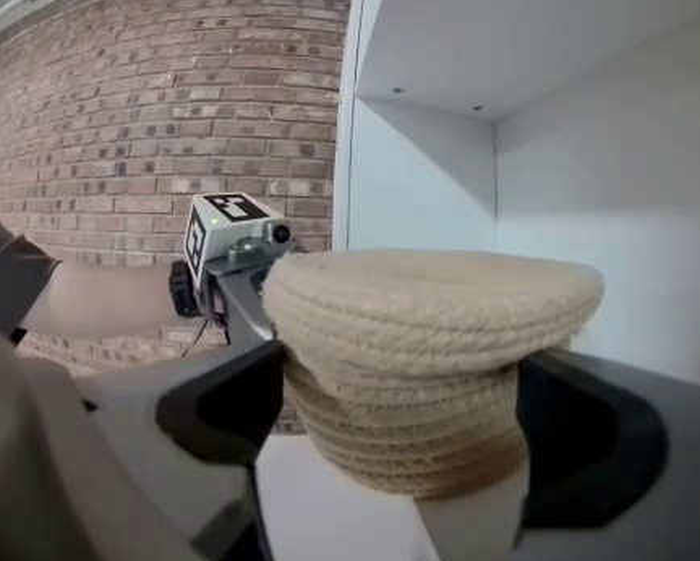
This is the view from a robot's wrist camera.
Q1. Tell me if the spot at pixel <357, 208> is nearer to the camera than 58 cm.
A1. Yes

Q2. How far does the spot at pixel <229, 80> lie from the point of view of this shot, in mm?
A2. It's about 595 mm away.

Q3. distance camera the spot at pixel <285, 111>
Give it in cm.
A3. The camera is 63.7 cm from the spot at pixel <285, 111>.

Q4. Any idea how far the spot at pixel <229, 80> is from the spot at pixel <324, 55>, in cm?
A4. The distance is about 31.9 cm.

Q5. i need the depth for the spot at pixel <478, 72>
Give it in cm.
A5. It's 18.6 cm away.

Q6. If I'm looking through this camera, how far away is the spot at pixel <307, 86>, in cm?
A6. Approximately 62.2 cm.

